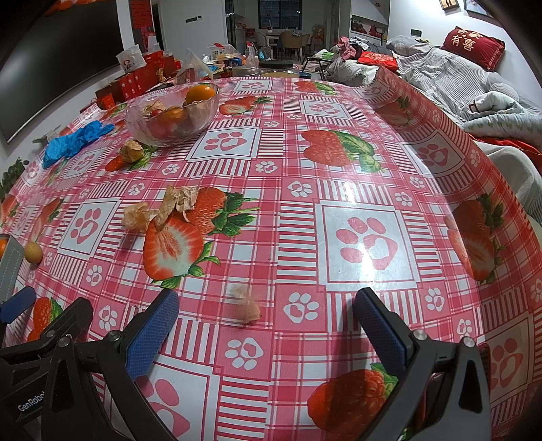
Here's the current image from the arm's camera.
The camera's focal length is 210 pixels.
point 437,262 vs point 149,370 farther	point 437,262
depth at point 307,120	24.4 centimetres
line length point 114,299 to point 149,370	5.6 centimetres
